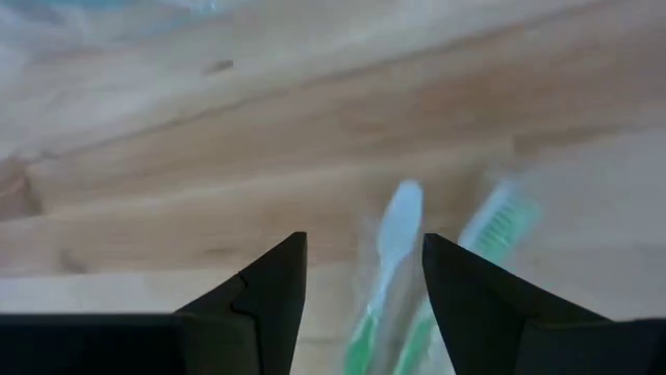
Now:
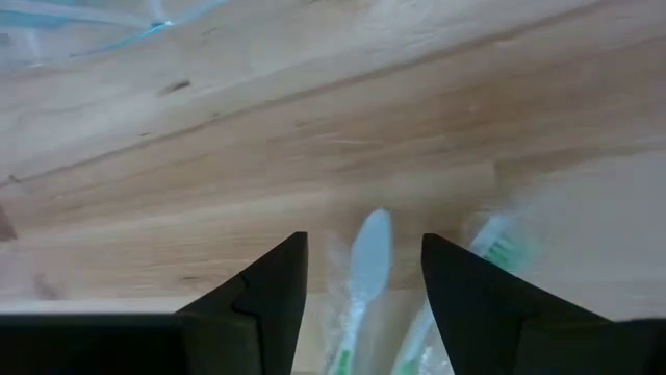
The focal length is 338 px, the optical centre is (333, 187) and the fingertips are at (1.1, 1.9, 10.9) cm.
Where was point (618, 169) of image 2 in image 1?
[618, 147]
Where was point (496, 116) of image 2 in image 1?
[510, 98]
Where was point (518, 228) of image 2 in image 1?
[523, 197]
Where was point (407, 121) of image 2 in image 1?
[429, 102]
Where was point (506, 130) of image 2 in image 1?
[518, 111]
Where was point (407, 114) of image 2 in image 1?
[429, 95]
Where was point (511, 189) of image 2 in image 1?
[519, 162]
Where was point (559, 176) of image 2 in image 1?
[565, 152]
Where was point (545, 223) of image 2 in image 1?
[548, 193]
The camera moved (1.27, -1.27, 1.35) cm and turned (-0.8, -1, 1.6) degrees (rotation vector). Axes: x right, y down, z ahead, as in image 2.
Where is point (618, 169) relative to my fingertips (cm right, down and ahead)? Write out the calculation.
In image 1: (618, 147)
Lens distortion: small
Corrected for the turn = (618, 147) rotated by (0.8, 1, -1.6) degrees = (627, 133)
Disparity in y = 133 - 169 = -36 px
Pixels from centre = 133 - 187 = -54 px
Depth = (focal length * move down - pixels from centre * move ahead) / disparity = (338 * (-1.27) - (-54) * 1.35) / (-36) = (-429.26 - (-72.9)) / (-36) = -356.36 / (-36) = 9.9 cm
Right of the camera = (x - centre x) * depth / focal length = (618 - 333) * 9.9 / 338 = 8.3 cm
Down from the camera = (y - centre y) * depth / focal length = (169 - 187) * 9.9 / 338 = -0.5 cm
From the fingertips = (right, down, depth) - fingertips = (8.3, -0.5, 9.9) - (1.1, 1.9, 10.9) = (7.2, -2.4, -1.0) cm
Between the fingers? no
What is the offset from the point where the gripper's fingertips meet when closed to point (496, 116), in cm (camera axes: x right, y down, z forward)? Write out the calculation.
In image 1: (510, 98)
Lens distortion: small
Corrected for the turn = (510, 98) rotated by (0.8, 1, -1.6) degrees = (516, 87)
Disparity in y = 87 - 116 = -29 px
Pixels from centre = 87 - 187 = -100 px
Depth = (focal length * move down - pixels from centre * move ahead) / disparity = (338 * (-1.27) - (-100) * 1.35) / (-29) = (-429.26 - (-135)) / (-29) = -294.26 / (-29) = 10.1 cm
Right of the camera = (x - centre x) * depth / focal length = (496 - 333) * 10.1 / 338 = 4.9 cm
Down from the camera = (y - centre y) * depth / focal length = (116 - 187) * 10.1 / 338 = -2.1 cm
From the fingertips = (right, down, depth) - fingertips = (4.9, -2.1, 10.1) - (1.1, 1.9, 10.9) = (3.8, -4.0, -0.8) cm
Between the fingers? no
